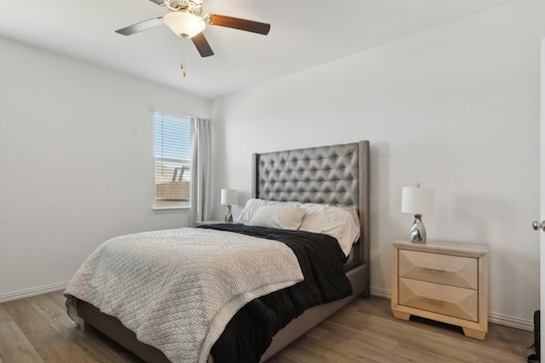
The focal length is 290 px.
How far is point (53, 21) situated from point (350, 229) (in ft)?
11.5

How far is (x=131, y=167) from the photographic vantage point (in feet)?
13.3

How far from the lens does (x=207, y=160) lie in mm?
4934

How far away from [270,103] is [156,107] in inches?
67.6

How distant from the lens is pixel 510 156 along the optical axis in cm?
259

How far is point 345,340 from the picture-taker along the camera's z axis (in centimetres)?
223

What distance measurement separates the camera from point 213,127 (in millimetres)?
5109

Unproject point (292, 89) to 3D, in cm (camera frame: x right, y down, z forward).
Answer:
(27, -126, 408)

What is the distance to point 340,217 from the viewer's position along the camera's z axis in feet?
10.0

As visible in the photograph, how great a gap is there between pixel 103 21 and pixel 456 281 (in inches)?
152

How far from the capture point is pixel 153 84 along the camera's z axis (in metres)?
4.32

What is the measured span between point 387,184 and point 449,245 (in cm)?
89

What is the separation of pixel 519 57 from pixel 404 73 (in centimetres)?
91

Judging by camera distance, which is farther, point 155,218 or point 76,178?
point 155,218

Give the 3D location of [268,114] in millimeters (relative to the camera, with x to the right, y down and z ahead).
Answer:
(-67, -980, 4345)

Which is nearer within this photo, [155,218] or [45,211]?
[45,211]

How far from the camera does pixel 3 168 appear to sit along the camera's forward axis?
2.96 meters

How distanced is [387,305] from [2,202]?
13.6 ft

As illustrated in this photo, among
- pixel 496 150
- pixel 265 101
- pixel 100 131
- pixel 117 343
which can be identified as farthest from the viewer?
pixel 265 101

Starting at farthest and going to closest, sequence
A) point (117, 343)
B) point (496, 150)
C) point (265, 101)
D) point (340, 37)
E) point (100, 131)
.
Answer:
point (265, 101) > point (100, 131) > point (340, 37) > point (496, 150) > point (117, 343)

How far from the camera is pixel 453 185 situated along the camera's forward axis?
2843 millimetres

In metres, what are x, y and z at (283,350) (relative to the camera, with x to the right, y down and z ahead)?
(0.08, 1.23, 2.08)

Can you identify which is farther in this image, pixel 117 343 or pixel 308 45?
pixel 308 45
